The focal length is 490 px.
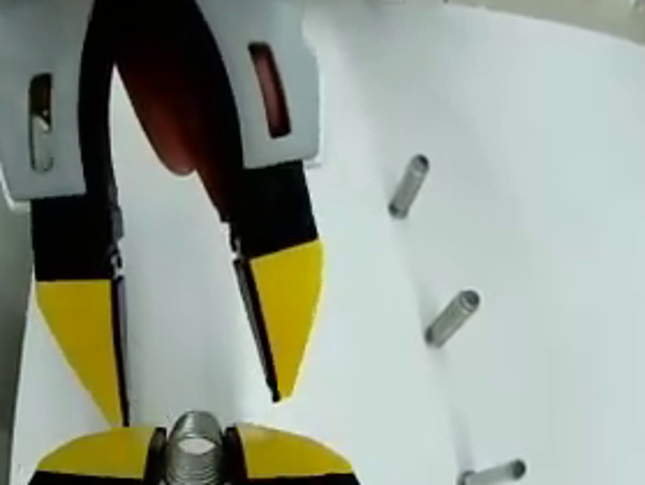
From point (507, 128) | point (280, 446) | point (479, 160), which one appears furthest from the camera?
point (507, 128)

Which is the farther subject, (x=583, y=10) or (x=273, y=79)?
(x=583, y=10)

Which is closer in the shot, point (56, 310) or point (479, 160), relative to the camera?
point (56, 310)

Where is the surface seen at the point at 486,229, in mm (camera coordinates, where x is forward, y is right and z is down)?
(388, 136, -9)

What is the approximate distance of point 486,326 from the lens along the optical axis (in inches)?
13.28

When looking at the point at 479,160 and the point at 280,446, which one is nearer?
the point at 280,446

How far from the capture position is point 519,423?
30.0cm

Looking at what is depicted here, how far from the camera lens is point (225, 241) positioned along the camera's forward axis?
334 mm

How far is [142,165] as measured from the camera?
35.8 cm

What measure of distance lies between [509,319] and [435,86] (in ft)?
0.846

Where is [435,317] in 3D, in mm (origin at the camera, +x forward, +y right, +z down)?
(333, 80, 51)

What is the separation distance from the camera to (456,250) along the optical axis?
0.369m

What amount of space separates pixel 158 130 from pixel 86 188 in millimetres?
40

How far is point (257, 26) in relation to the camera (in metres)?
0.120

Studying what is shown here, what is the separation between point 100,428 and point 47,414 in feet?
0.112

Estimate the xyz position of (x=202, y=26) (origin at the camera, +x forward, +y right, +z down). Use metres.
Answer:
(0.118, -0.029, -0.057)

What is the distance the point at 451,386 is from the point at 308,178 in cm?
18.8

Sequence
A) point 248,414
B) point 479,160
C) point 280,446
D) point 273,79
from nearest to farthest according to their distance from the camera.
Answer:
point 280,446 < point 273,79 < point 248,414 < point 479,160

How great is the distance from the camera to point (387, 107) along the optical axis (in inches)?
17.72

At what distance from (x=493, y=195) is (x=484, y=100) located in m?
0.135

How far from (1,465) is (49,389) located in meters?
0.107

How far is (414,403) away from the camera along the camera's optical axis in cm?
29.6

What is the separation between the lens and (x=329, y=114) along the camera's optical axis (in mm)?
429
